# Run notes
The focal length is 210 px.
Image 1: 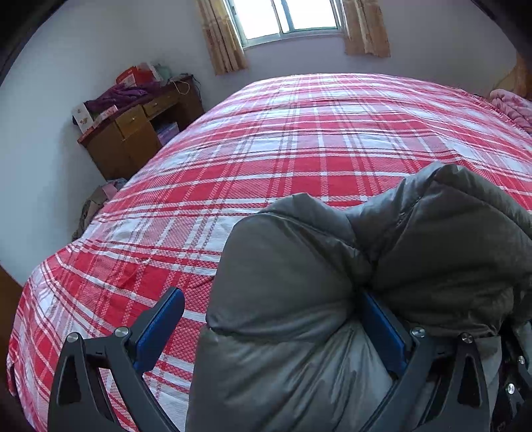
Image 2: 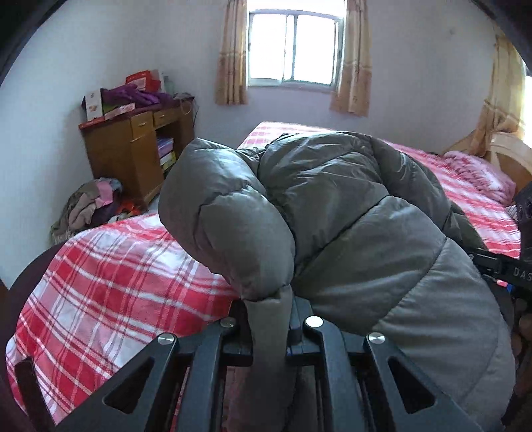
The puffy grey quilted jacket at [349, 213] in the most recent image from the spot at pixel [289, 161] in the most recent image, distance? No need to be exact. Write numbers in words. six centimetres
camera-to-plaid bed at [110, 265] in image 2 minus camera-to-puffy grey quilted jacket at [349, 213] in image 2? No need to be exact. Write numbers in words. twelve centimetres
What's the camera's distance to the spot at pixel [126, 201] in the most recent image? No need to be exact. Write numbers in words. one hundred thirty centimetres
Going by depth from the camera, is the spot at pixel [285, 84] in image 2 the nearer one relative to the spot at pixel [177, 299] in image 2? no
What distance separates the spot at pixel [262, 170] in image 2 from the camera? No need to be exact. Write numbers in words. sixteen centimetres
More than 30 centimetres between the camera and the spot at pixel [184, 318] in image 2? no
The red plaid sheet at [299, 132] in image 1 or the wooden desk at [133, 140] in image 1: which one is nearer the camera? the red plaid sheet
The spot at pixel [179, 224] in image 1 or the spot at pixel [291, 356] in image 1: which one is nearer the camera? the spot at pixel [291, 356] in image 1
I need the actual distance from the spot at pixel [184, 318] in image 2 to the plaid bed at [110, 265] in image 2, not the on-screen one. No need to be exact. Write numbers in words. sixteen centimetres
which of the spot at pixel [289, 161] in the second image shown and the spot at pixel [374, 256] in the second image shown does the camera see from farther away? the spot at pixel [289, 161] in the second image shown
